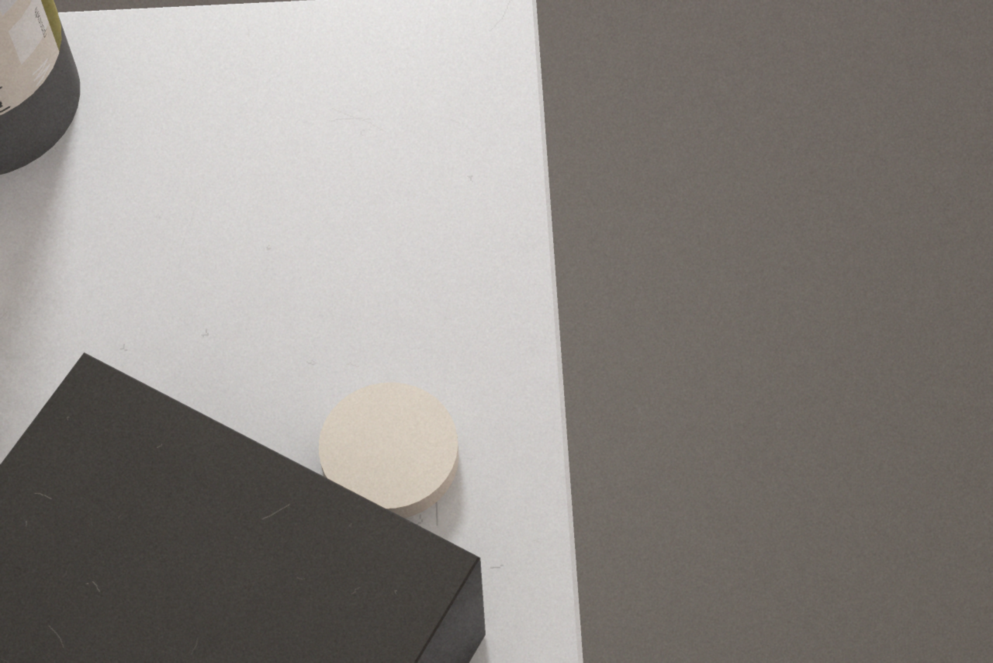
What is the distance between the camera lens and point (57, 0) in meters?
1.951

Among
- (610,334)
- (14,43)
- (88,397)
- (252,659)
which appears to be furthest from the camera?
(610,334)

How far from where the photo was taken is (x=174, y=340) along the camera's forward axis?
812 mm

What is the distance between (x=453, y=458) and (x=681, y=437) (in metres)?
0.951

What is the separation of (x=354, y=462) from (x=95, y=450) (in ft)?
0.375

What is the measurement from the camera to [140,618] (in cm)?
66.7

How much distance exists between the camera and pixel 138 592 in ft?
2.203

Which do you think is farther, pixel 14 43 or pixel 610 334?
pixel 610 334

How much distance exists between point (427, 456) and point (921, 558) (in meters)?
0.967

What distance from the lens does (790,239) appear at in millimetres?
1799

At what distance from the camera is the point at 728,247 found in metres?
1.796

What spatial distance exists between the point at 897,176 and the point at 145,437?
1253 millimetres

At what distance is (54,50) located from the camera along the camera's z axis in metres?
0.830

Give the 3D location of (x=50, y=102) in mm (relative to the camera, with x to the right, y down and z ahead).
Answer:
(-195, -100, 841)

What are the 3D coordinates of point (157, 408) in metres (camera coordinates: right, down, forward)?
(-0.124, 0.028, 0.706)

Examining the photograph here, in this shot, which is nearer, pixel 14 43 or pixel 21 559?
pixel 21 559

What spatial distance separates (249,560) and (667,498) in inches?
40.45

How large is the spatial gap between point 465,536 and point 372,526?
0.091 metres

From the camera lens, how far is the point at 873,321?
175.5cm

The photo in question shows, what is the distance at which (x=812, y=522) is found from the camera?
5.449 ft

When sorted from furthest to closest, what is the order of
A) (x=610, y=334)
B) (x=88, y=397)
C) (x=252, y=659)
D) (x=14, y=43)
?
(x=610, y=334)
(x=14, y=43)
(x=88, y=397)
(x=252, y=659)

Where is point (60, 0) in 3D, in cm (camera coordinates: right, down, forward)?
(-44.2, -33.6, 195.1)
